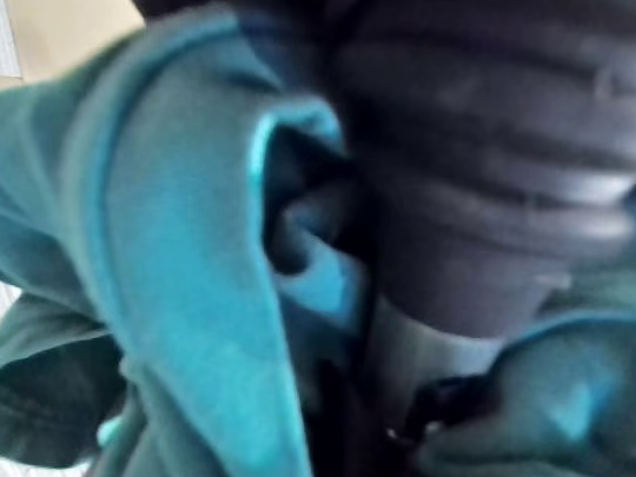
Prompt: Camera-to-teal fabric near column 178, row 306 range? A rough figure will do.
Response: 6 cm

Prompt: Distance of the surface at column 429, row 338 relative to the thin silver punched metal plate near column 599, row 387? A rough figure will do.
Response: This image doesn't seem to have a thin silver punched metal plate in it.

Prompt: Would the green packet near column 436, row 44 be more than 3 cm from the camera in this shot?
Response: There isn't a green packet in this view.

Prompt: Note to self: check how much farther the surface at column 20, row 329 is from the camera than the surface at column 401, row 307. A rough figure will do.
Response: 5 cm

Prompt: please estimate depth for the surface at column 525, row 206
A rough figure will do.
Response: 5 cm

